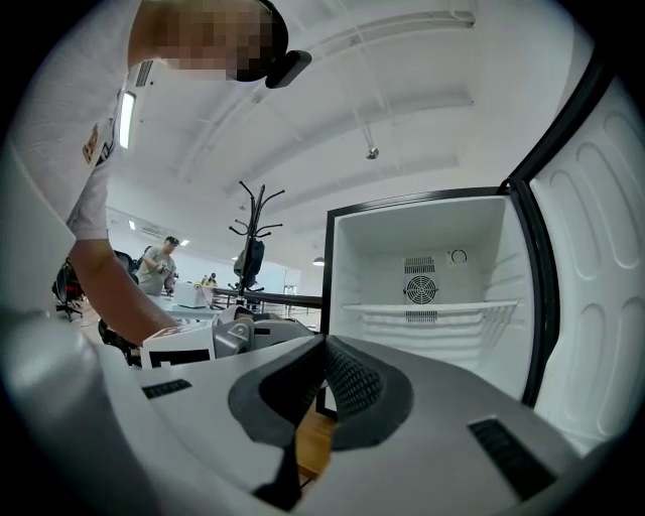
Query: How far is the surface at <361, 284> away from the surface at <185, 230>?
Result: Looks like 550 cm.
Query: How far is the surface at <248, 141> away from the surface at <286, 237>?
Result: Looks like 323 cm.
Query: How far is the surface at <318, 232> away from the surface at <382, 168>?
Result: Looks like 296 cm.
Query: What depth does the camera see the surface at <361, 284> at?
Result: Maybe 47 cm.
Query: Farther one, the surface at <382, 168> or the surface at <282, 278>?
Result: The farther one is the surface at <282, 278>.
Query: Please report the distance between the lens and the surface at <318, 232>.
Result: The depth is 531 cm.
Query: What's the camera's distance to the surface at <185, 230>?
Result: Looks like 371 cm.
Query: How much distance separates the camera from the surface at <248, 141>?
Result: About 242 cm.
